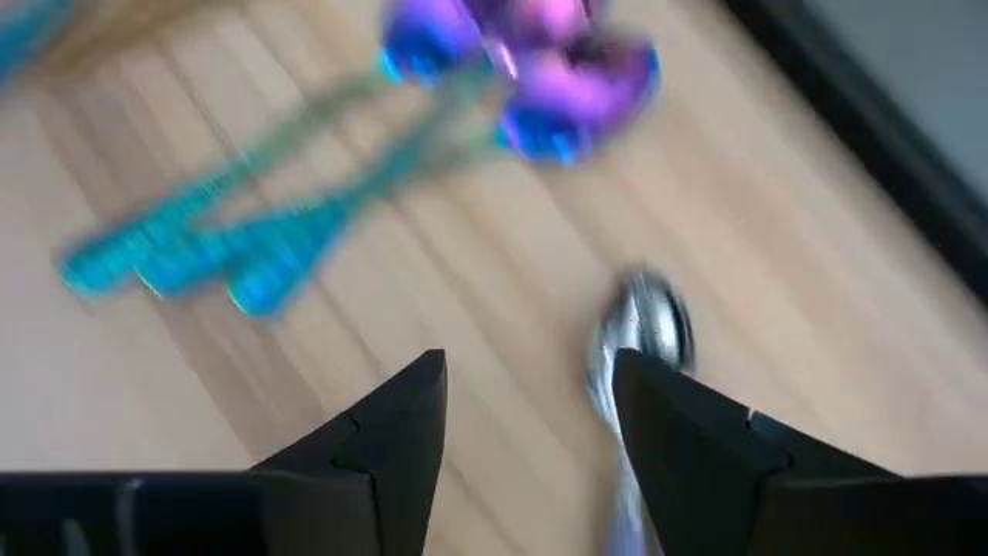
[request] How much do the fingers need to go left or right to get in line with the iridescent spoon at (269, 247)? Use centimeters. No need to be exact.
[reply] 9 cm to the left, roughly.
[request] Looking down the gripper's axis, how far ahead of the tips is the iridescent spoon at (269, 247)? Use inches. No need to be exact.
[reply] 3 in in the pointing direction.
